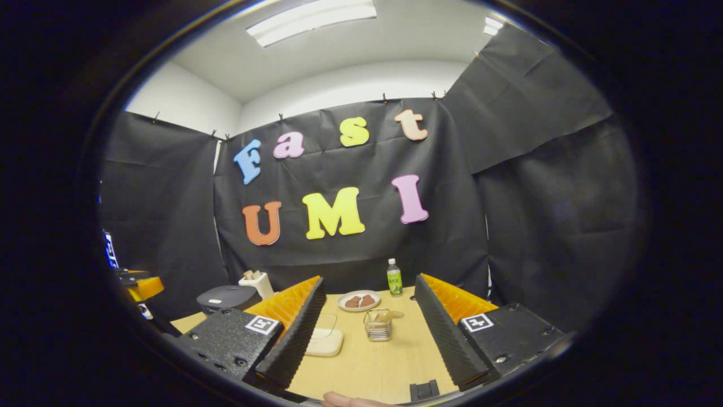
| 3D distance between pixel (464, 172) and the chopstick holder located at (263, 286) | 137.5 cm |
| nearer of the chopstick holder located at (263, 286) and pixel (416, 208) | The chopstick holder located at (263, 286) |
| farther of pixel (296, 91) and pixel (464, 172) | Pixel (296, 91) |
